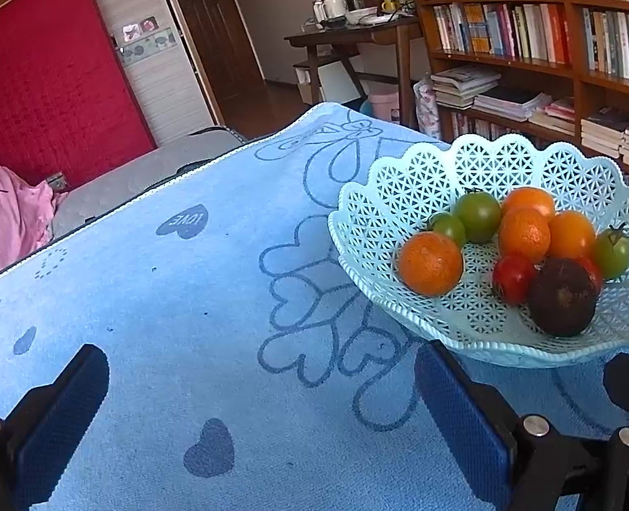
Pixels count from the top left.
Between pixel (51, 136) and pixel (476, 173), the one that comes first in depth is pixel (476, 173).
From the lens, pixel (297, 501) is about 155 millimeters away.
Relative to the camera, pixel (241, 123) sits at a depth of 3549 millimeters.
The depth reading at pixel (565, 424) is 139 millimeters.
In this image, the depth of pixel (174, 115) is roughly 3007 millimeters.
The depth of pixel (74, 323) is 302 millimeters.
